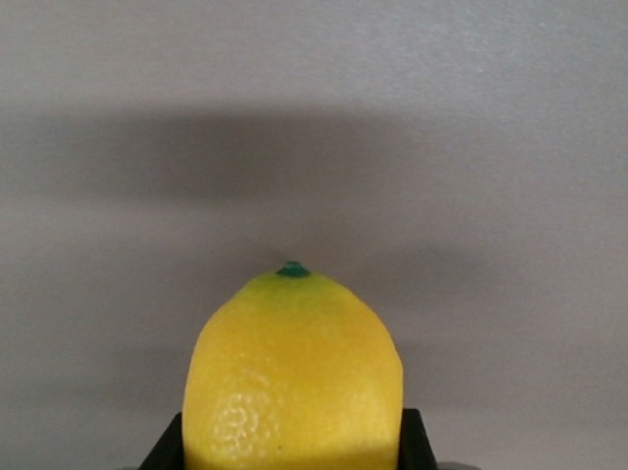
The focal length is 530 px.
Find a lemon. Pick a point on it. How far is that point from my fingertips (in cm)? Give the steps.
Where the fingertips would meet: at (296, 434), depth: about 16.4 cm
Lemon: at (292, 402), depth: about 11.8 cm
Ahead = object depth - fingertip depth = 11.8 - 16.4 = -4.6 cm
Right of the fingertips: about 0.2 cm
Down from the fingertips: about -2.4 cm
Distance = sqrt(ahead^2 + right^2 + down^2) = sqrt((-4.6)^2 + 0.2^2 + (-2.4)^2) = 5.2 cm
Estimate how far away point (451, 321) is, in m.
0.184
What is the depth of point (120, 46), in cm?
16.1
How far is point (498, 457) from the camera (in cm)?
19.8
